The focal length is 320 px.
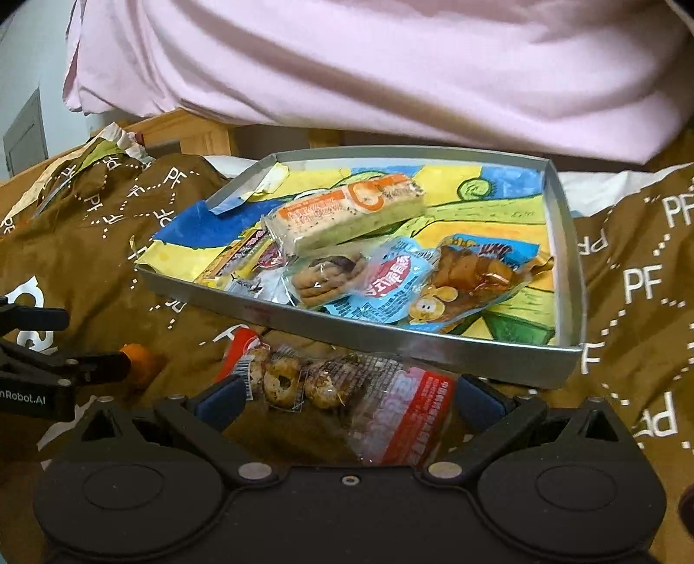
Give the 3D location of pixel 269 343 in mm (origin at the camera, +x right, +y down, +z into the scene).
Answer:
(-52, 28, 202)

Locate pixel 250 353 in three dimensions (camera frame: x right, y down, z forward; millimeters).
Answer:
(-62, 33, 192)

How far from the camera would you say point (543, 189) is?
0.27 m

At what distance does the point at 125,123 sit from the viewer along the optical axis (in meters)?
0.51

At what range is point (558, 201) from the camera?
0.23 m

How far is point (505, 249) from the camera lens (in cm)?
17.5

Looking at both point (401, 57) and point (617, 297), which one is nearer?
point (617, 297)

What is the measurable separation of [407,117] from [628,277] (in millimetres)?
280

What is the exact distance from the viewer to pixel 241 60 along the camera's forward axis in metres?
0.34

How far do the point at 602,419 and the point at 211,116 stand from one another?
1.834ft

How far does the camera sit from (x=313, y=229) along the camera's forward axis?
0.709ft

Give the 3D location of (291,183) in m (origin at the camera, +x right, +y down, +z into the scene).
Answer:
(-0.077, -0.150, 0.395)

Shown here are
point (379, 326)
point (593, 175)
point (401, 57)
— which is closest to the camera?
point (379, 326)

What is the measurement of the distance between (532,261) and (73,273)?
16.93 inches

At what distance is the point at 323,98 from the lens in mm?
343

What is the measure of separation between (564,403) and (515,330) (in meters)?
0.05

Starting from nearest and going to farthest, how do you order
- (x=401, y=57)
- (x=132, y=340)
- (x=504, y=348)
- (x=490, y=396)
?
(x=490, y=396) < (x=504, y=348) < (x=132, y=340) < (x=401, y=57)

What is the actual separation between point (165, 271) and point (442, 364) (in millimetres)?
255

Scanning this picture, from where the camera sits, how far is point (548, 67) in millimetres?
251

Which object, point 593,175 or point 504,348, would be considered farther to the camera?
point 593,175

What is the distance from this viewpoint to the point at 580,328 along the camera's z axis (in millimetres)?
128

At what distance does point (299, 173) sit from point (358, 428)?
14.04 inches

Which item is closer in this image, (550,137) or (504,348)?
(504,348)
